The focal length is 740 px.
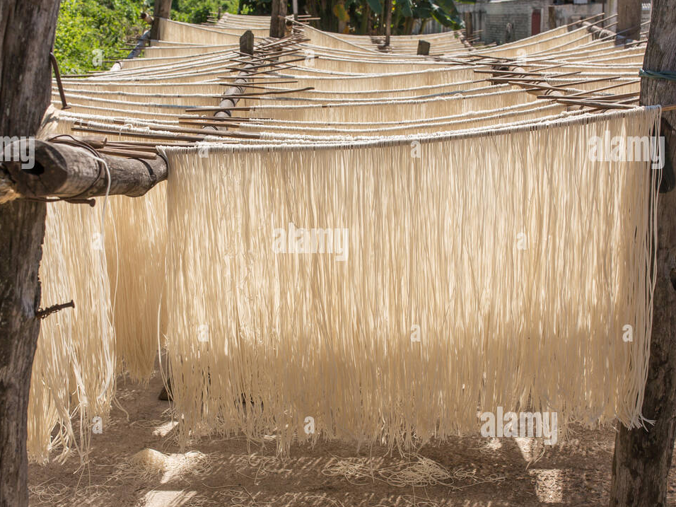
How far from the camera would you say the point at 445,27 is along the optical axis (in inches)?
800

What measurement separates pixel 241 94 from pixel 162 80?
774 millimetres

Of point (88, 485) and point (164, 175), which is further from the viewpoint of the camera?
point (88, 485)

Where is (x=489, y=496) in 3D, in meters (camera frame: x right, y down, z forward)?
(0.74, 1.19, 3.61)

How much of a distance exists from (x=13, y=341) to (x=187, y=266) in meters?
0.79

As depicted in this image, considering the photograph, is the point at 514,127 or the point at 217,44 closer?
the point at 514,127

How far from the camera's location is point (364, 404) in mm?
2748

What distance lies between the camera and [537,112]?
344 cm

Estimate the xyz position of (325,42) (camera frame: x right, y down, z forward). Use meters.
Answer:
(-0.15, -2.53, 8.95)

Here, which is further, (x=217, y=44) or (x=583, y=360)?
(x=217, y=44)

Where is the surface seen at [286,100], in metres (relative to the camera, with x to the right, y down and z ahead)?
(-0.29, -0.87, 4.22)

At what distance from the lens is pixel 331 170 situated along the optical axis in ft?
8.97

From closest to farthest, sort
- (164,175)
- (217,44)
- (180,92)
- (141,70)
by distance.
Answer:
(164,175)
(180,92)
(141,70)
(217,44)

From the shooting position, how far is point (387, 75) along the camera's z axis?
17.0ft

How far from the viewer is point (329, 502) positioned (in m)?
3.56

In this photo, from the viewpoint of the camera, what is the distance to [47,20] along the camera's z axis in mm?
1967

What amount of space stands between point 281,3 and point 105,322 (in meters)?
5.45

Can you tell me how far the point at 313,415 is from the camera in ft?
9.11

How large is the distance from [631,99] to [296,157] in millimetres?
1577

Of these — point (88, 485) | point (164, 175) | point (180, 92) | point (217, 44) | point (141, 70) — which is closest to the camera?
point (164, 175)

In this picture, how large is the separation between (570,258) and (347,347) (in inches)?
33.9

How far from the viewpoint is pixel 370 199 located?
2740 millimetres

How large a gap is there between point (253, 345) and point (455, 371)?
0.76 metres
